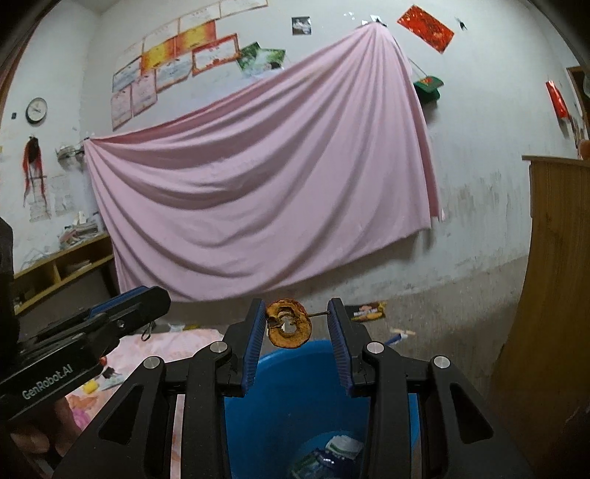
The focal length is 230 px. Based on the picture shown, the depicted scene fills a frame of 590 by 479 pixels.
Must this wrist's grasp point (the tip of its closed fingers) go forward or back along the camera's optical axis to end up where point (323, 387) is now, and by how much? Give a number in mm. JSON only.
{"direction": "forward", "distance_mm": 215}

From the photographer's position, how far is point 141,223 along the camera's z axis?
3.319ft

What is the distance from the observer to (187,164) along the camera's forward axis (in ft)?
3.223

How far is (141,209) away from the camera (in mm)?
1013

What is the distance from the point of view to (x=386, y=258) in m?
1.094

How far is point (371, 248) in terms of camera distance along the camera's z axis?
100.7cm

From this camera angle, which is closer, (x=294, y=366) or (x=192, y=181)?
(x=294, y=366)

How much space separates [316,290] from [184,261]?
2.282ft

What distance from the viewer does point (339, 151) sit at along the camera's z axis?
0.927 meters

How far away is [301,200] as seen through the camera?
3.263 ft

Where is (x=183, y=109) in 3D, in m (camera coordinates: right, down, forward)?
(-0.579, -0.719, 0.944)

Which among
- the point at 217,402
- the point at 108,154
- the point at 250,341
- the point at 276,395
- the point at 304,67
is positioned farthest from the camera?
the point at 108,154

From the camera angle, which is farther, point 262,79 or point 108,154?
point 108,154

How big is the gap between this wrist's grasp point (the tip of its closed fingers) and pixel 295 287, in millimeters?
1058

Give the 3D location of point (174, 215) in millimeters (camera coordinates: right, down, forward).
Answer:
(-604, -154, 1041)

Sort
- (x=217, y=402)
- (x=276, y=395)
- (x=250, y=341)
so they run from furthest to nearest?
(x=276, y=395)
(x=250, y=341)
(x=217, y=402)

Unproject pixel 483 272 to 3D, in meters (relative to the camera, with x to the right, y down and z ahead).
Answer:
(1.219, 0.174, 1.064)

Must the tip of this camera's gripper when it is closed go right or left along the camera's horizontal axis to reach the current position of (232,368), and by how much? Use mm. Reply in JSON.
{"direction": "left", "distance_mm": 23}

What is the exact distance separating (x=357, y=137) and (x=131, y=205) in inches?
47.21

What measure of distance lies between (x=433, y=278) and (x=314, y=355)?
109.5 cm

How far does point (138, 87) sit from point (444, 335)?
6.952ft

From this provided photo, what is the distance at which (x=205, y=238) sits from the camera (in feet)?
3.450

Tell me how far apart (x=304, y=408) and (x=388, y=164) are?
956 mm

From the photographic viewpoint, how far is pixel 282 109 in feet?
2.912

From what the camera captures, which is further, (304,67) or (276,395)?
(304,67)

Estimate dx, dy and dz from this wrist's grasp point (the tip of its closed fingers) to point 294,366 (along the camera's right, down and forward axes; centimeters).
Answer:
(0.1, 16.2, 20.4)

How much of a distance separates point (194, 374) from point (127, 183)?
134.8cm
